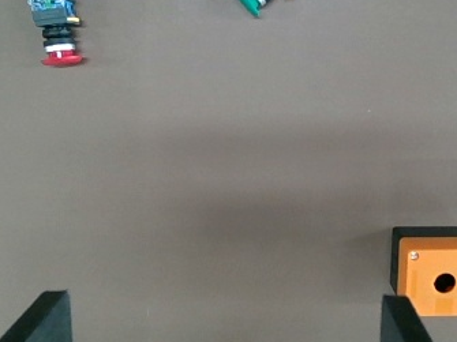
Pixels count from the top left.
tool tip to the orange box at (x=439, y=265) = 16.1 inches
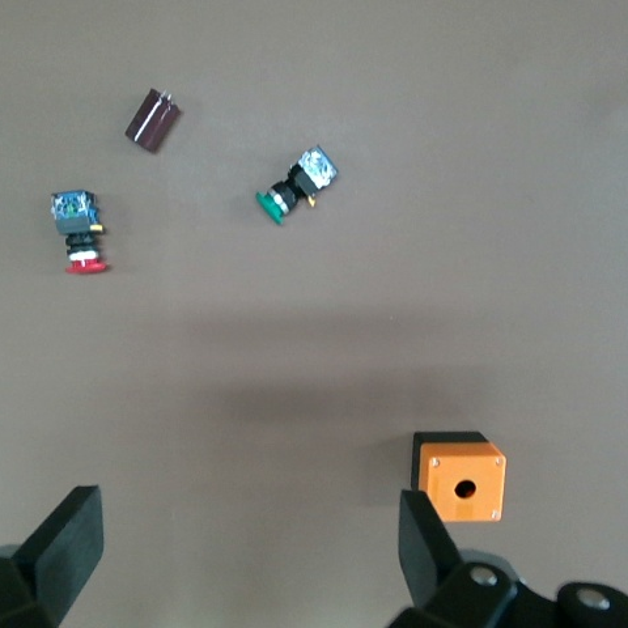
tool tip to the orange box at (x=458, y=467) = 15.5 inches
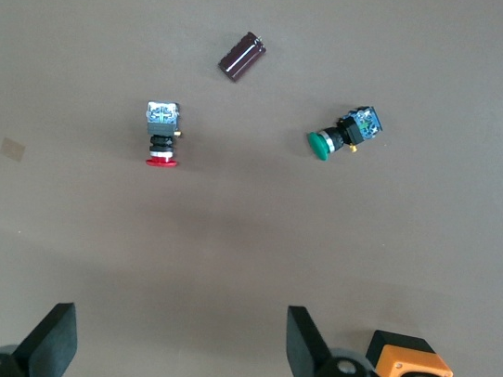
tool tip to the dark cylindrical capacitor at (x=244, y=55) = 12.7 inches
